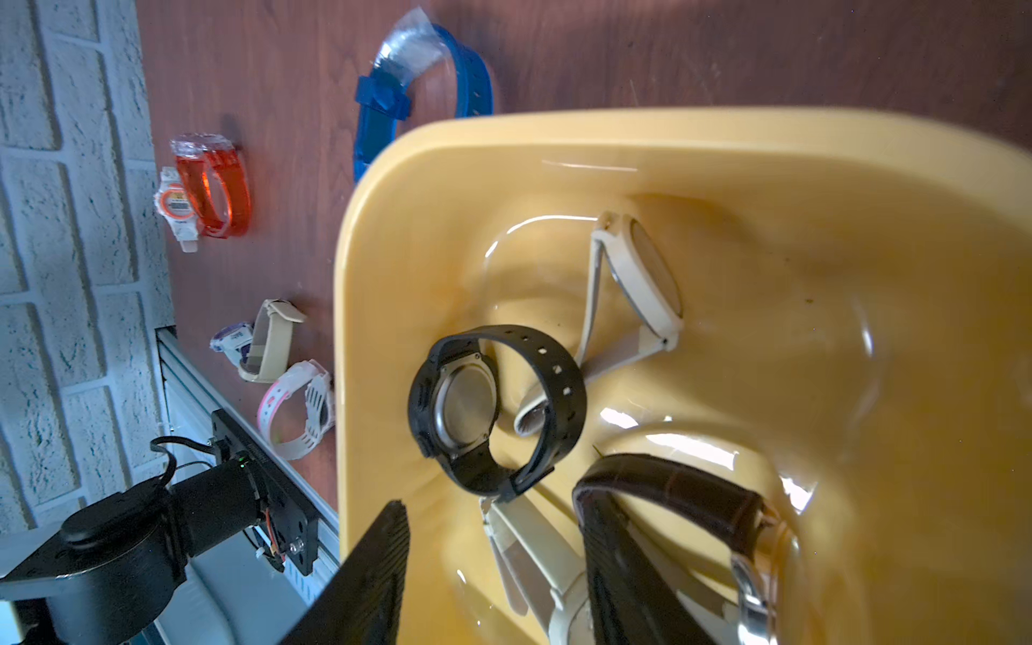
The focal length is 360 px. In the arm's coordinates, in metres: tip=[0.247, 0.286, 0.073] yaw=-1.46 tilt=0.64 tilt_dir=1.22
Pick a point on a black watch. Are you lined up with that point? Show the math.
Black watch: pixel (453, 395)
Spot straight below the gripper: (554, 463)
Error right in the image ≈ -0.045 m
Error up in the image ≈ 0.012 m
Image right, in the arm's axes = (cos(yaw), sin(yaw)) = (cos(-1.46), sin(-1.46)) = (0.111, -0.994)
Image up, in the arm's axes = (-sin(yaw), cos(yaw)) = (0.994, 0.111)
Move = error right * image right + error up * image up = -0.045 * (0.111, -0.994) + 0.012 * (0.994, 0.111) = (0.007, 0.046) m
Target = tip + move = (0.247, 0.286) + (0.007, 0.046) = (0.254, 0.332) m
Distance to move = sqrt(0.007^2 + 0.046^2) = 0.047 m
Lined up (within 0.02 m)? 0.047 >= 0.02, so no
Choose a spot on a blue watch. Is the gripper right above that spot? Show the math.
Blue watch: pixel (417, 45)
Spot straight below the gripper: (554, 463)
Error right in the image ≈ -0.076 m
Error up in the image ≈ 0.141 m
Image right, in the arm's axes = (cos(yaw), sin(yaw)) = (cos(-1.46), sin(-1.46)) = (0.111, -0.994)
Image up, in the arm's axes = (-sin(yaw), cos(yaw)) = (0.994, 0.111)
Move = error right * image right + error up * image up = -0.076 * (0.111, -0.994) + 0.141 * (0.994, 0.111) = (0.132, 0.091) m
Target = tip + move = (0.247, 0.286) + (0.132, 0.091) = (0.379, 0.377) m
Distance to move = sqrt(0.132^2 + 0.091^2) = 0.160 m
Lined up (within 0.02 m)? 0.160 >= 0.02, so no
